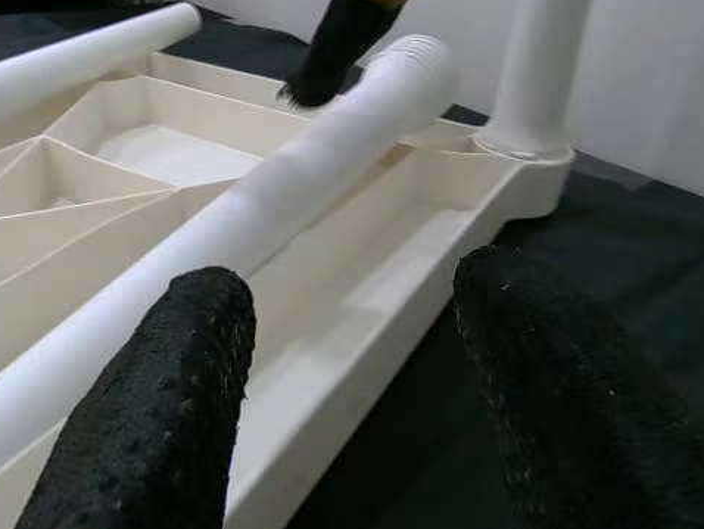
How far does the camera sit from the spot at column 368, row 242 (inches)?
13.0 inches
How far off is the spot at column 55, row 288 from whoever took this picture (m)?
0.225 meters
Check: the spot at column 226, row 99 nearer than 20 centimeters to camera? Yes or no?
no
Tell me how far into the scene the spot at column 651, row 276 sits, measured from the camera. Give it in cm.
33.5 centimeters
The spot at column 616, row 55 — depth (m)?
0.449 meters
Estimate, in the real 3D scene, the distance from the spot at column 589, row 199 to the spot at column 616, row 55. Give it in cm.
12.1 centimeters
